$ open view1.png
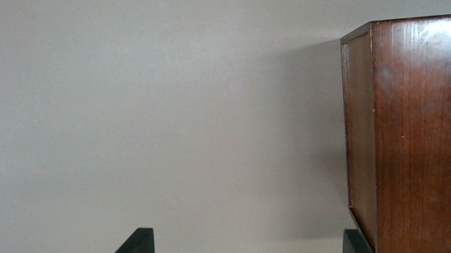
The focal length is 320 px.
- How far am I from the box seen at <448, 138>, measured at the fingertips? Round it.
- It measures 36 centimeters.
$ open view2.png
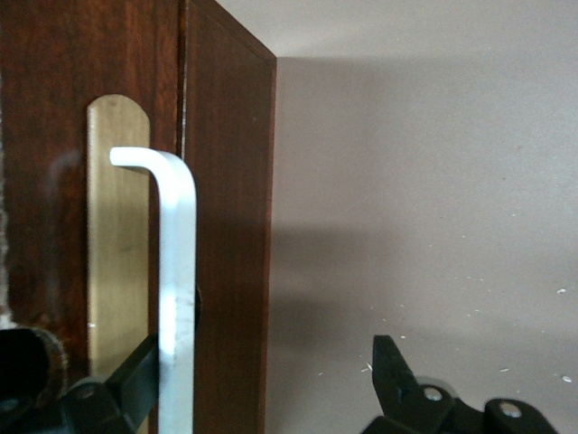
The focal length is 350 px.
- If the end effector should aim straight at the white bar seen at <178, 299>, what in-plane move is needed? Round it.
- 3 centimeters to the left and 4 centimeters up.
